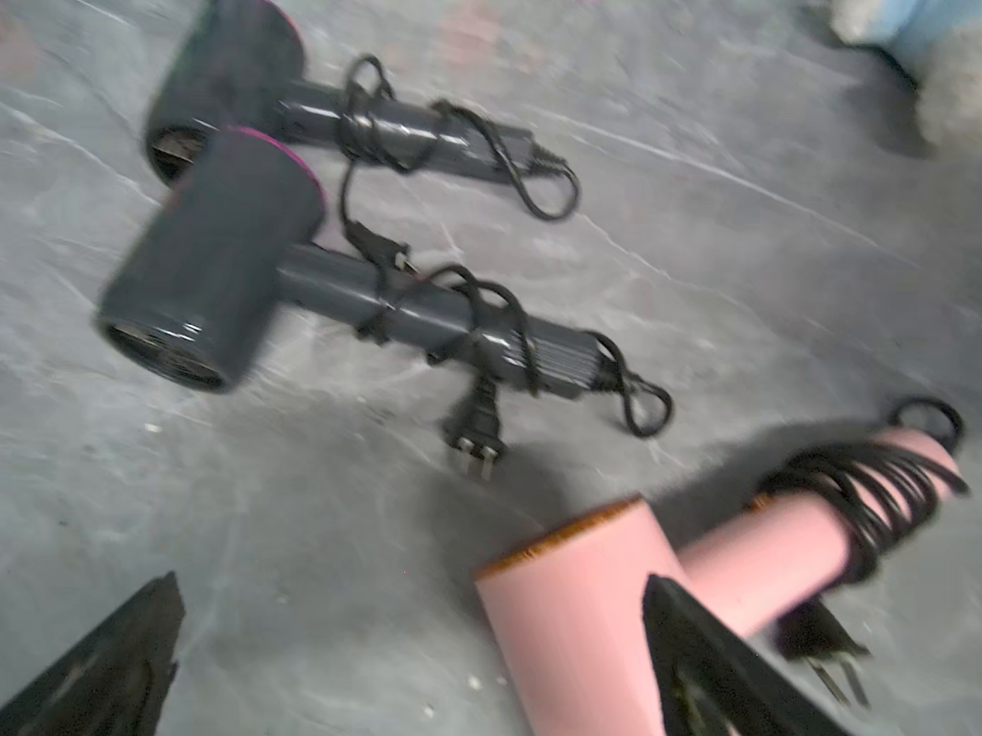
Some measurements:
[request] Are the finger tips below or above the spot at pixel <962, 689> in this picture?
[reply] Above.
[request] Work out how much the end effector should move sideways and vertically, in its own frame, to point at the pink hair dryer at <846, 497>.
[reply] 7.1 inches right / 2.4 inches down.
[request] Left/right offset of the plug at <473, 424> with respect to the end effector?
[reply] 1.1 inches right.
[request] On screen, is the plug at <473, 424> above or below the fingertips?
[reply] Above.
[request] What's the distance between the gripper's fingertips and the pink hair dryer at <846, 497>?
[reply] 8.3 inches.
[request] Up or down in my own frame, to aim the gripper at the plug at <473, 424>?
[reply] Down.
